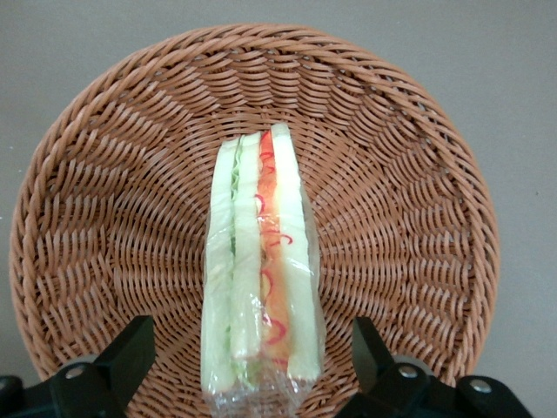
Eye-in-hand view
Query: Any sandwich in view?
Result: Yes.
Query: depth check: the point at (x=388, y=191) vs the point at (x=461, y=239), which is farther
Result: point at (x=388, y=191)
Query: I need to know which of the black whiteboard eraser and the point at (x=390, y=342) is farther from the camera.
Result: Not in the image.
